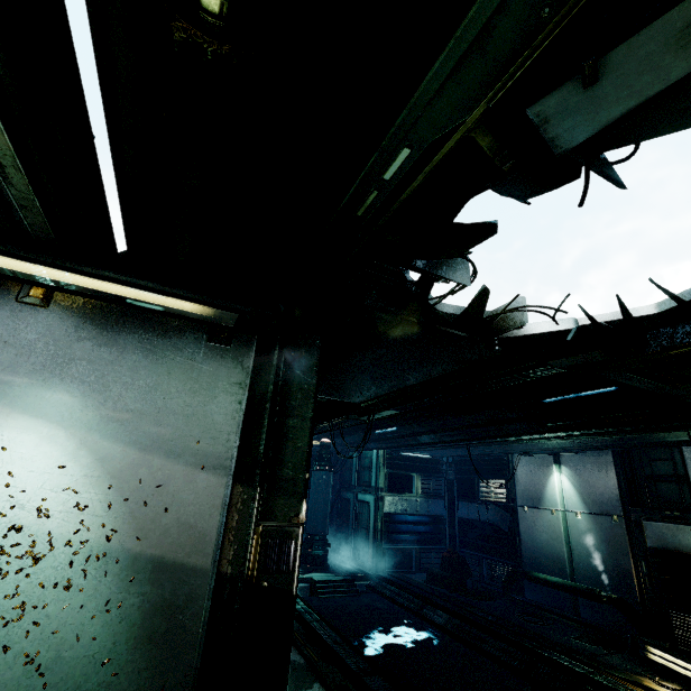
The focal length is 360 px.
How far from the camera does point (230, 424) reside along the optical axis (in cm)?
224

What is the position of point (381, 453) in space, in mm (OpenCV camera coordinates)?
(1492, 4376, 14577)

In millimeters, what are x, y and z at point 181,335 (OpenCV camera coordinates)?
(-1036, -62, 2271)

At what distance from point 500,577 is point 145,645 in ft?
46.3

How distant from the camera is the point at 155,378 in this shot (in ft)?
7.01

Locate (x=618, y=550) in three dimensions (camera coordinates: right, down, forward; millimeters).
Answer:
(7174, 5363, 9438)

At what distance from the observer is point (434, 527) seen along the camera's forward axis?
14.7m

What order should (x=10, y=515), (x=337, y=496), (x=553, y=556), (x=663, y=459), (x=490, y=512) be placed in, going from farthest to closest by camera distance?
(x=337, y=496), (x=490, y=512), (x=553, y=556), (x=663, y=459), (x=10, y=515)

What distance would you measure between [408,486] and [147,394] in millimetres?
14385

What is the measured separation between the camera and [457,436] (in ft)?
34.7

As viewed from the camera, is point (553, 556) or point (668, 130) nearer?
point (668, 130)

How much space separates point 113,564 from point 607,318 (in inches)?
164

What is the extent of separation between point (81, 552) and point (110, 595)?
253mm

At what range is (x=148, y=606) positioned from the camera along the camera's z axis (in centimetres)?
182

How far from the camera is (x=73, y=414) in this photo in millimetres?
1919

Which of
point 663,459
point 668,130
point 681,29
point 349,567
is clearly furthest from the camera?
point 349,567

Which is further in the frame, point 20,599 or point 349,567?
point 349,567

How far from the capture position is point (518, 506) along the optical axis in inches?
484

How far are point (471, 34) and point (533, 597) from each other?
1443 cm

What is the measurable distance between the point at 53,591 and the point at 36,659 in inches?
10.0

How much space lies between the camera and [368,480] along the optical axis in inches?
587

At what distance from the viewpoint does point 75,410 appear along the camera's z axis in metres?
1.93

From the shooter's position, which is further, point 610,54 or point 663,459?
point 663,459
